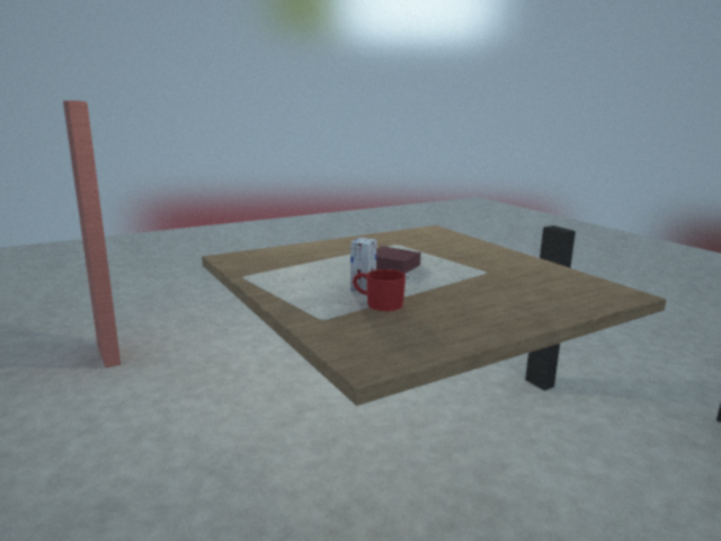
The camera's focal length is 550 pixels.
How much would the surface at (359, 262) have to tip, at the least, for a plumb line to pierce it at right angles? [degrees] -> 90°
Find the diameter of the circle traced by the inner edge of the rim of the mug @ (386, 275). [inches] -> 3.0 inches
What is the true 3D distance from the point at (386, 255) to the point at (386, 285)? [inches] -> 11.8 inches
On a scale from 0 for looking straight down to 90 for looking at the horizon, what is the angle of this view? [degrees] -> 72°
